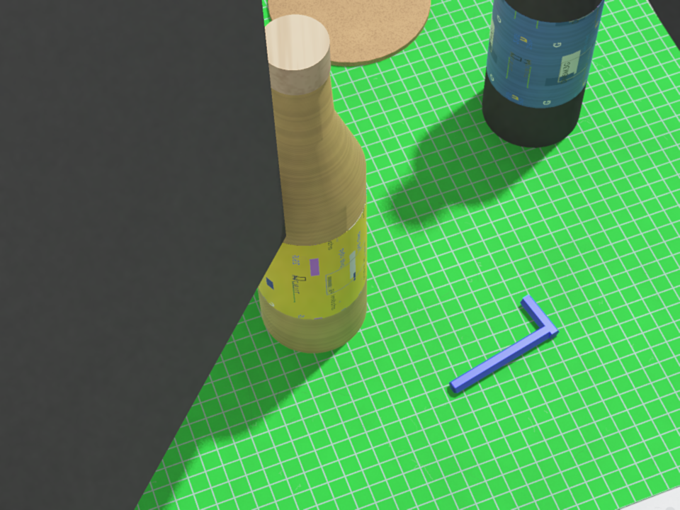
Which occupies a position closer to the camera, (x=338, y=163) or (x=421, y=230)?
(x=338, y=163)

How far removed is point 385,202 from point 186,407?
247 millimetres

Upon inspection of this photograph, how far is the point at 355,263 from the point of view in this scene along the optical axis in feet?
2.296

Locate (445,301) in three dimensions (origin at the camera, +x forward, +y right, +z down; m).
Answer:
(0.776, 0.059, 0.026)

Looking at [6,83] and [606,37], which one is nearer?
[6,83]

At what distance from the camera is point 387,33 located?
87.1cm

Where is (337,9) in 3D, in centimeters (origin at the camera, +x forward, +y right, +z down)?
(88.2, -0.2, -15.7)

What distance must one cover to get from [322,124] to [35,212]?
0.229 m

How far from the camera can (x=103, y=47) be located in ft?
1.321

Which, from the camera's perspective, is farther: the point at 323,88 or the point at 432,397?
the point at 432,397

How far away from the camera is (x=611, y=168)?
32.28 inches

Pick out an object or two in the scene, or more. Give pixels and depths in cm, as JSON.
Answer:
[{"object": "hex key", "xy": [512, 350], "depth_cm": 75.2}]

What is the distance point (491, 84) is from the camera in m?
0.804

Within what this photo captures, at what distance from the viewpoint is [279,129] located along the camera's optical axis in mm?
609

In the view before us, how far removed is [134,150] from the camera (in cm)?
45.1

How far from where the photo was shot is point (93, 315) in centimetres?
46.8

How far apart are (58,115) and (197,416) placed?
374 mm

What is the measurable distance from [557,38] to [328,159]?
0.184 meters
